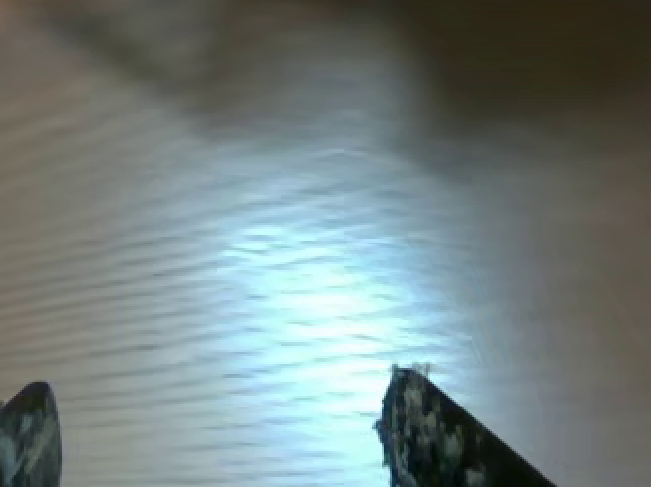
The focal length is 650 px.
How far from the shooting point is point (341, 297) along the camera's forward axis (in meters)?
0.142

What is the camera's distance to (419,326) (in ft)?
0.473

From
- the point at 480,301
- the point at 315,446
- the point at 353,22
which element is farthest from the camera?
the point at 315,446

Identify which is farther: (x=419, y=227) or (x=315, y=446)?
(x=315, y=446)

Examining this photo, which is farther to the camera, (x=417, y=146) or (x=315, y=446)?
(x=315, y=446)

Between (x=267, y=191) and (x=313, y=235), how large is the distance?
1.3cm

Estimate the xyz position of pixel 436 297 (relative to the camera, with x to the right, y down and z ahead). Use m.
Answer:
(0.022, 0.011, 0.141)

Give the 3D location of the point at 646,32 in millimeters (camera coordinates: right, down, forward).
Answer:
(52, -35, 115)

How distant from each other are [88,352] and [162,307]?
2.5cm

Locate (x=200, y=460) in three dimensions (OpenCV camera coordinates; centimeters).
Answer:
(-3.3, 5.6, 16.7)

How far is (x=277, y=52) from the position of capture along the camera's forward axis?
11.9cm

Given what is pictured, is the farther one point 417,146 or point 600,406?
point 600,406

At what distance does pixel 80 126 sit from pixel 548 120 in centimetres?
9.0

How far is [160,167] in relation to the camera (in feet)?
0.429

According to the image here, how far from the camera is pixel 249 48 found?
119 mm

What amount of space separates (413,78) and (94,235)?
0.247 feet

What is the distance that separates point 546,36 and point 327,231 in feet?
0.174

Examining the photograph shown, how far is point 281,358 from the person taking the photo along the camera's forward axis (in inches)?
5.93

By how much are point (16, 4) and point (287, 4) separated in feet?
0.175

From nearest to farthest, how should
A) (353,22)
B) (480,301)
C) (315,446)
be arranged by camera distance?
1. (353,22)
2. (480,301)
3. (315,446)

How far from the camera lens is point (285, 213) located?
0.439 feet

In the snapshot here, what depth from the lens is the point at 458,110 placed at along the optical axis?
12.3 centimetres

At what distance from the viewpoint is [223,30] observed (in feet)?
0.386
